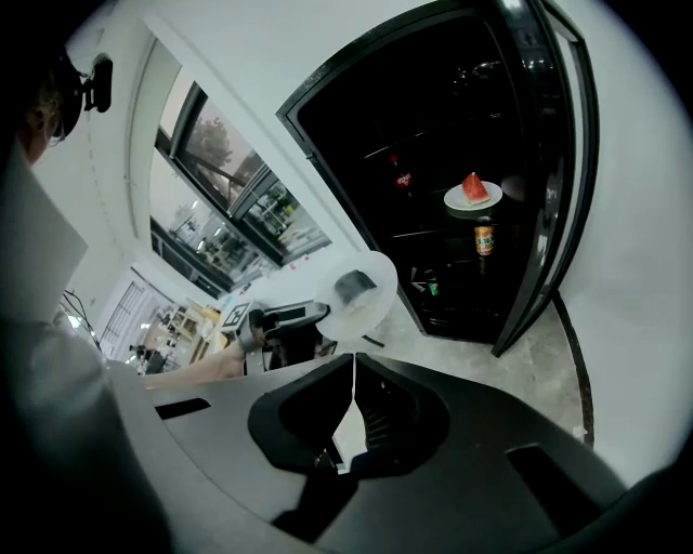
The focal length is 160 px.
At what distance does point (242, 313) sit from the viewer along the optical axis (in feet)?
0.765

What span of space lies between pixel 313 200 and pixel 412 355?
935mm

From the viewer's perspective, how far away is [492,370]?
551 millimetres

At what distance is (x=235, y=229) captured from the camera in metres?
1.263

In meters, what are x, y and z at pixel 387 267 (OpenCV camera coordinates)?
(0.045, -0.012, 0.229)

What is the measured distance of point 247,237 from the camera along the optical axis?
1.329 m

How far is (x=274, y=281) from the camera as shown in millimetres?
1566

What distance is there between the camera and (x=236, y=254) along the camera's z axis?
1746mm

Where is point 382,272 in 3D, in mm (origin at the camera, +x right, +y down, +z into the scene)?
(39, -5, 229)

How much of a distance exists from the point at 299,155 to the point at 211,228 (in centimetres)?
160.4

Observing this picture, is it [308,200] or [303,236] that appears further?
[303,236]

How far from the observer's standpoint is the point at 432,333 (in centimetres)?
77.5

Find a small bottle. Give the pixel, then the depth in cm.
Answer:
[484,240], 40.9 cm

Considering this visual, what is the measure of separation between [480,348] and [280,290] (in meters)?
1.532

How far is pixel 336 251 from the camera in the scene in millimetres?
1201

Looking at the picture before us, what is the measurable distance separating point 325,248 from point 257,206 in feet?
2.206

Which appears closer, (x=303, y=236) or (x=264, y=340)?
(x=264, y=340)

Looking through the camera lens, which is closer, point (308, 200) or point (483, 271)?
point (483, 271)
